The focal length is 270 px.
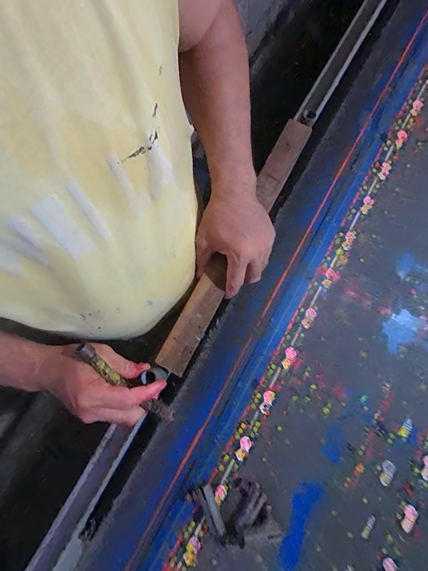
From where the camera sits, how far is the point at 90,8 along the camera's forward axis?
0.16 m

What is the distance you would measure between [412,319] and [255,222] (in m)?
0.31

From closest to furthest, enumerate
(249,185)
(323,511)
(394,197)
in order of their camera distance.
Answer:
(249,185), (323,511), (394,197)

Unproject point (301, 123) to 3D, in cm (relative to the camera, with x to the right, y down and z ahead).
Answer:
(13.8, -25.5, 42.9)

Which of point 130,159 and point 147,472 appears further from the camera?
point 147,472

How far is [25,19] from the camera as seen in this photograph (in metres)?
0.14

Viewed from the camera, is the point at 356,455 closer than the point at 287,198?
Yes

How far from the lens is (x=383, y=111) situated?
1.739ft

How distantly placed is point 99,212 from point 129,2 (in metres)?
0.14

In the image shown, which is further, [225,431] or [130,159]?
[225,431]

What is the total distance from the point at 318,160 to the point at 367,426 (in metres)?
0.46

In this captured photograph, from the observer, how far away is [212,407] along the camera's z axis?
0.43 m

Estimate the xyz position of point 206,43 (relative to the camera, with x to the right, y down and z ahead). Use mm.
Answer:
(-8, -273, 307)

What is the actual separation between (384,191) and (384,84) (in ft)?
0.78

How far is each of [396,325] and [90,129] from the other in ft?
1.61

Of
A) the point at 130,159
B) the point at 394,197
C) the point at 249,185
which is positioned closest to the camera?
the point at 130,159

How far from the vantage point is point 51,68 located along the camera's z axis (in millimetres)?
157

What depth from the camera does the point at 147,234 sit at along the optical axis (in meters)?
0.28

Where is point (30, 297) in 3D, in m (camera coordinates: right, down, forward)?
(-0.172, 0.011, 0.255)

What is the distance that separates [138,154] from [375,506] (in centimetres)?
55.1

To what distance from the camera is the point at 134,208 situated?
0.25 meters

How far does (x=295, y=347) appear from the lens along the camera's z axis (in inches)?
17.30

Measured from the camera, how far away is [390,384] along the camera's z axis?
16.78 inches
